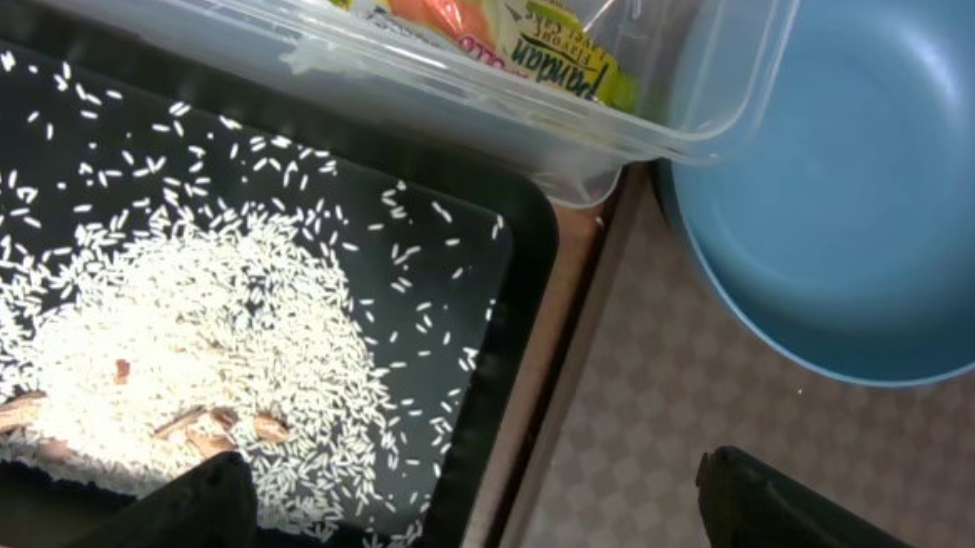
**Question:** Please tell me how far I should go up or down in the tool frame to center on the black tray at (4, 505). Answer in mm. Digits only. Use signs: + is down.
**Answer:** 103

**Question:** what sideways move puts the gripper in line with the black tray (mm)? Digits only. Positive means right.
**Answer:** -189

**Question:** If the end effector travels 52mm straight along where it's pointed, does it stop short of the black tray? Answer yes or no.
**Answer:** Yes.

